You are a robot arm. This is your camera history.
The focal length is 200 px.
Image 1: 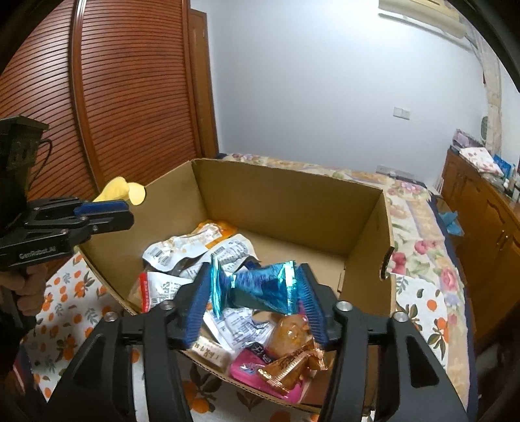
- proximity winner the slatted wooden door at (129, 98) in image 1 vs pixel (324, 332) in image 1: pixel (324, 332) in image 1
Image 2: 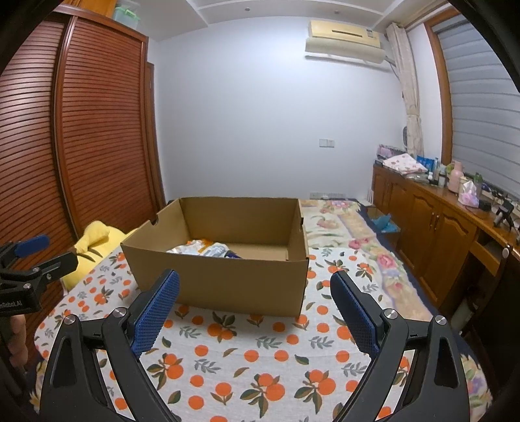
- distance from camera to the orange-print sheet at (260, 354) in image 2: 24 centimetres
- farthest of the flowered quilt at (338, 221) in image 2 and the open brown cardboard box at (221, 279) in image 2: the flowered quilt
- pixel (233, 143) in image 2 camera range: 207 centimetres
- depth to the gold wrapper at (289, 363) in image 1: 14 centimetres
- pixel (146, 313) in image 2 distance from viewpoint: 7 centimetres
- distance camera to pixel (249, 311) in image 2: 30 centimetres
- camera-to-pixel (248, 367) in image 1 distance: 15 centimetres
